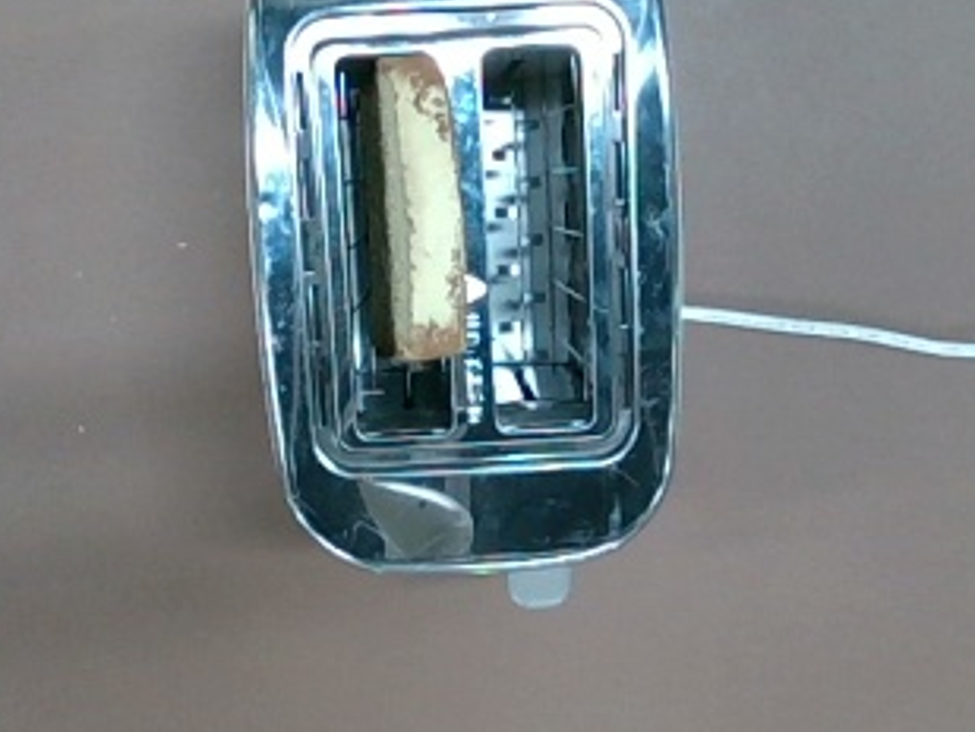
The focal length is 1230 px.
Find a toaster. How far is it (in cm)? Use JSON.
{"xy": [512, 452], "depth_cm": 44.8}
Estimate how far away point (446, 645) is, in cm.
65.0
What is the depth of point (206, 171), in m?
0.614
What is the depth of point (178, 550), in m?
0.643
